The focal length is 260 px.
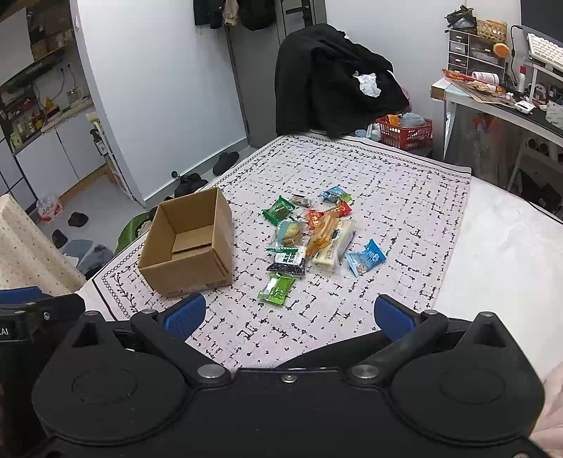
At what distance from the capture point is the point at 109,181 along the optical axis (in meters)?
1.92

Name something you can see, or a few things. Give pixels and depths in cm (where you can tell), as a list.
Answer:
- orange-wrapped stick (321,228): 47.2 cm
- green packet (276,288): 42.2 cm
- clear-wrapped biscuit pack (289,232)
- blue packet (366,257): 43.3 cm
- white label (288,262): 45.8 cm
- pale rectangular pack (333,248): 45.0 cm

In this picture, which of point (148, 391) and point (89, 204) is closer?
point (148, 391)

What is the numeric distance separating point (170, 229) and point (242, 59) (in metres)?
1.44

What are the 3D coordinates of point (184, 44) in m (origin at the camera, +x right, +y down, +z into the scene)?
(-0.637, -1.138, 1.196)

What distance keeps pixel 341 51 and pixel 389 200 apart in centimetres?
58.7

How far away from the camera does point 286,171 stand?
2.359ft

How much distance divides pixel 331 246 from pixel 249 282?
0.16m

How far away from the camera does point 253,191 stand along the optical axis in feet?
2.22

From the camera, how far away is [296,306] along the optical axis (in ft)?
1.34

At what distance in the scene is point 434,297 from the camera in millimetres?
379

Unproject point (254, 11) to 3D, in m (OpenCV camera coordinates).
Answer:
(-0.186, -1.177, 1.027)

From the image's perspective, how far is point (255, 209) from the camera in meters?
0.62

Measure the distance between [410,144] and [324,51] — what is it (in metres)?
0.40

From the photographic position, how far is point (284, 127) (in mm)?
865

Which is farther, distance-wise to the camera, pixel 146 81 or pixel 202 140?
pixel 202 140

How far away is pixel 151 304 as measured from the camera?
465mm

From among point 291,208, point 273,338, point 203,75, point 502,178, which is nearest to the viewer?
point 273,338
